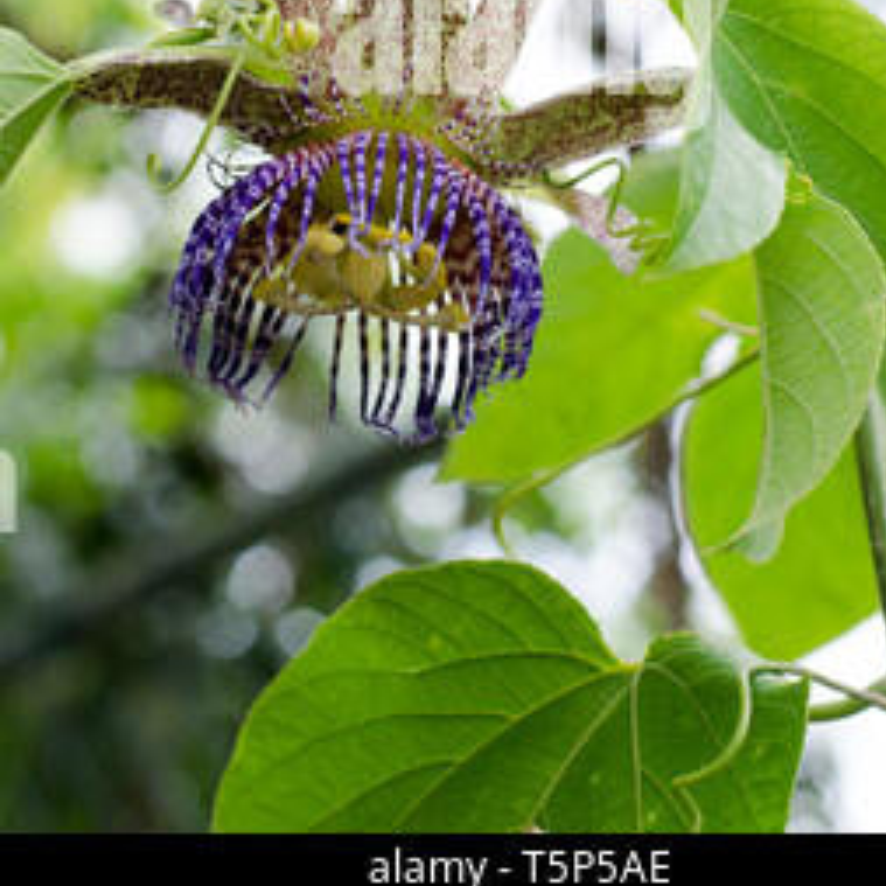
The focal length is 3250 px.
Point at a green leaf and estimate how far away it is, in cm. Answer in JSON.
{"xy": [509, 723], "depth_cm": 52.4}
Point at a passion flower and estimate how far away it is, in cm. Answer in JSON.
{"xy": [390, 162], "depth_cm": 45.5}
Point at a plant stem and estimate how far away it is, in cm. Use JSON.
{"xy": [877, 428], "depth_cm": 52.0}
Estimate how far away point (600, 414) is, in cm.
61.5
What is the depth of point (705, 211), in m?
0.418
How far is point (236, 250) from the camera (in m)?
0.463
